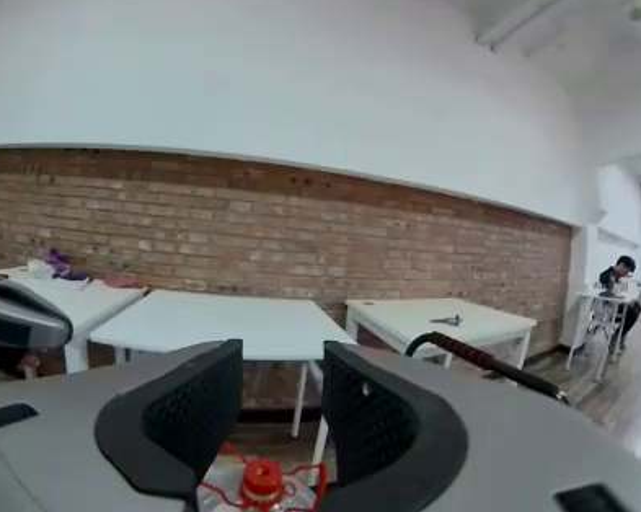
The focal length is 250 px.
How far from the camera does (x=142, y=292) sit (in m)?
0.97

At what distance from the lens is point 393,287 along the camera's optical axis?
1.45 m

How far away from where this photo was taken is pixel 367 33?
1127 mm

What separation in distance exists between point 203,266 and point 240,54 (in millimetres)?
1086

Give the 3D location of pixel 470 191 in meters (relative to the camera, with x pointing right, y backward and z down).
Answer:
(0.945, -1.421, -0.376)

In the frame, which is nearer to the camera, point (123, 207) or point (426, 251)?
point (123, 207)

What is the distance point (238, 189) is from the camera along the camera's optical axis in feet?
3.73

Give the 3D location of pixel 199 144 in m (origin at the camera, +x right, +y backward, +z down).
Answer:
(-0.528, -0.935, -0.493)

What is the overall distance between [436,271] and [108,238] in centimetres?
188.1

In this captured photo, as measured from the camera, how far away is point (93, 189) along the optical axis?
899mm

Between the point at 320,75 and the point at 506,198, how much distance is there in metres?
1.49

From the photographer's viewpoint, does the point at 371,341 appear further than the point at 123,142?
Yes

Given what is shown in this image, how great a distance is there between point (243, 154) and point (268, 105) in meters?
0.27

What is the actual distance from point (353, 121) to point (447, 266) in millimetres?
1084

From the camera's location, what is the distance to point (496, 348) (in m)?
1.83

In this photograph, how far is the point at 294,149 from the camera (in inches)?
42.07

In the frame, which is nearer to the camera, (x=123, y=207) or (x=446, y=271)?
(x=123, y=207)

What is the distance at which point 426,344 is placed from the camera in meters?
0.82

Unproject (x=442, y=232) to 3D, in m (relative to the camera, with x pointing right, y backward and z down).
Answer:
(0.787, -1.536, -0.138)

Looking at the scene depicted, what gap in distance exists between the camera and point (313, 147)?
109.6 cm

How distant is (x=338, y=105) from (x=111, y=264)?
1411 millimetres
